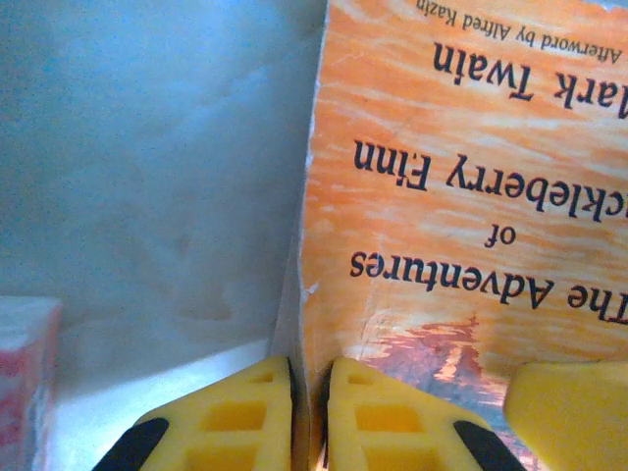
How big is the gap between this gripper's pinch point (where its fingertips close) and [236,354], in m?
0.024

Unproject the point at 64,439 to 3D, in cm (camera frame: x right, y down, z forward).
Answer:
(-6.0, 4.9, 9.4)

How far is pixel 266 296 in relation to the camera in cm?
10.6

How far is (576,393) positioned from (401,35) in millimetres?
84

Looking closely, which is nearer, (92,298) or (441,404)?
(441,404)

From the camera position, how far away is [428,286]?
0.094 meters

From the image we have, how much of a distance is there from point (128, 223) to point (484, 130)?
88mm

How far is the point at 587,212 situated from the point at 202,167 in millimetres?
97

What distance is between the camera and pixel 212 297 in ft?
0.330

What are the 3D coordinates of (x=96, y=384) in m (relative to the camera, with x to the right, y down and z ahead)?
(-0.052, 0.036, 0.094)

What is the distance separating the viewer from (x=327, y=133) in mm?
88

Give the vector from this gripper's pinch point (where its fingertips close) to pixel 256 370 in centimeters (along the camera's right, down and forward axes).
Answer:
(-1.2, -0.6, -1.1)

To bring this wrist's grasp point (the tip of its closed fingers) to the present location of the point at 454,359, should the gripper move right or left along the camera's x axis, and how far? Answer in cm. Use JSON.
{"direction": "right", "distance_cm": 3.7}

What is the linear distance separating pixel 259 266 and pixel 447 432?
0.197ft

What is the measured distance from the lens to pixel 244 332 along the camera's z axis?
10.5 cm

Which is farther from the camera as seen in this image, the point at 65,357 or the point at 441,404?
the point at 65,357

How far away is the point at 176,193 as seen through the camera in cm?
9.3

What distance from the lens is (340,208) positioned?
0.089 metres

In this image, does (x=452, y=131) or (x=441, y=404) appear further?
(x=452, y=131)

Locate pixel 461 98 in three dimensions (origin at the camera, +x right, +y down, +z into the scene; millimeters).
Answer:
(37, -33, 91)

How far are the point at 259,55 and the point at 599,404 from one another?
0.335 feet

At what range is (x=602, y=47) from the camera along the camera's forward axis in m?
0.094

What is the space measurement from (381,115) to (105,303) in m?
0.079

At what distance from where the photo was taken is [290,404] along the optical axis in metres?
0.070
